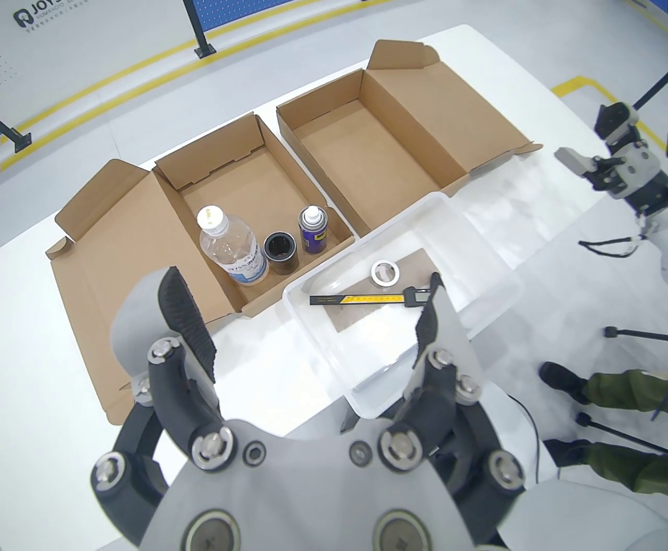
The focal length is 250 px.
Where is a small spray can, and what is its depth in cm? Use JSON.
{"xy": [313, 235], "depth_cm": 37.6}
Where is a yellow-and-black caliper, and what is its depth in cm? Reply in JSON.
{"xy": [366, 299], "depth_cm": 42.3}
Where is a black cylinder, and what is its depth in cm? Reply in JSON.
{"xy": [282, 251], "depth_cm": 41.0}
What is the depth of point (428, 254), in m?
0.459
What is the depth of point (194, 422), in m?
0.068
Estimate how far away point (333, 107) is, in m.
0.541
